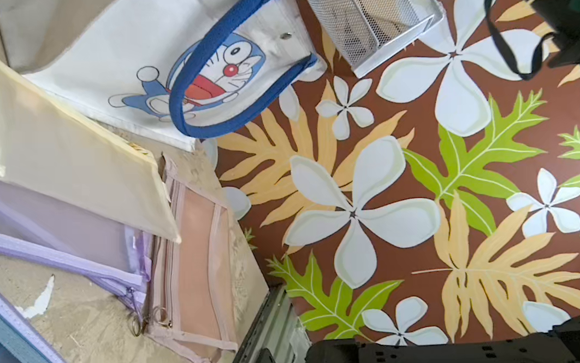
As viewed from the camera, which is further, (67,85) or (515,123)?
(515,123)

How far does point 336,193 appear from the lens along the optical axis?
0.701 m

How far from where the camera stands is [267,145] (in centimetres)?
71.4

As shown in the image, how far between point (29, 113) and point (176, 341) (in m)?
0.243

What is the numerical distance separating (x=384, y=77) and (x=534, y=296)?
1.369 ft

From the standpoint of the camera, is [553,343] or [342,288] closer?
[553,343]

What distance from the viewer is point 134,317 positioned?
0.323 m

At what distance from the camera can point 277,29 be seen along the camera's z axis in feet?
1.236

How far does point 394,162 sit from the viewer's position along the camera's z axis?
676mm

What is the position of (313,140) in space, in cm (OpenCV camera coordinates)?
(3.6, -6.5, 69.6)

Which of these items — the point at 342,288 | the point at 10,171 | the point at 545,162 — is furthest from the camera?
the point at 342,288

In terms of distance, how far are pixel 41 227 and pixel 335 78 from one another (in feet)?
1.736

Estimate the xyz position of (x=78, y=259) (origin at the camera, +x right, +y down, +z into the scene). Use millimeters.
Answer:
(-175, 60, 275)

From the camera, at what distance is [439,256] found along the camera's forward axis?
68.2cm

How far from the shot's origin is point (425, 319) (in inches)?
27.52

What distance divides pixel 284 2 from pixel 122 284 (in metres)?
0.279

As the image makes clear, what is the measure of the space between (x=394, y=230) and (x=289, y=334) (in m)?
0.256

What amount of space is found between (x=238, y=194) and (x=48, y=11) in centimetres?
46.0

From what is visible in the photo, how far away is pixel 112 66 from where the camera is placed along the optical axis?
0.348 metres

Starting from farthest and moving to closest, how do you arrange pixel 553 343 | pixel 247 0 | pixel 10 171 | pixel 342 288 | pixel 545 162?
1. pixel 342 288
2. pixel 545 162
3. pixel 553 343
4. pixel 247 0
5. pixel 10 171

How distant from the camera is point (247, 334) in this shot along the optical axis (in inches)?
20.38

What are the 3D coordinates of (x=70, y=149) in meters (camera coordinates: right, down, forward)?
(-0.195, -0.027, 0.302)
